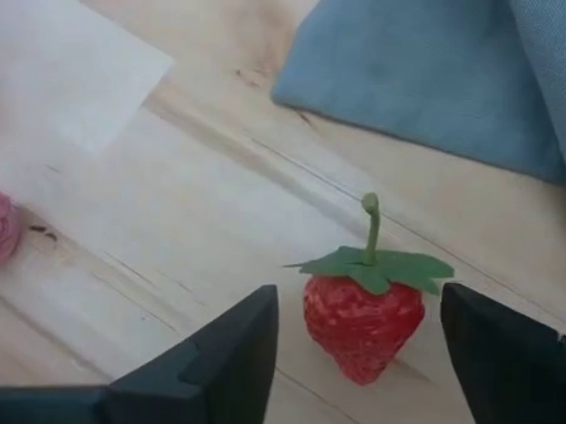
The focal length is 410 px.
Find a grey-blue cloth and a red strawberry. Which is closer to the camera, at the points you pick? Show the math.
Grey-blue cloth: at (522, 101), depth ≈ 12.4 cm
Red strawberry: at (359, 320), depth ≈ 9.8 cm
Comparison: 9.8 < 12.4
Closer to the camera: red strawberry
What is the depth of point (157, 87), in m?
0.140
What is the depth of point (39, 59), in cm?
14.5
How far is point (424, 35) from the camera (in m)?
0.128
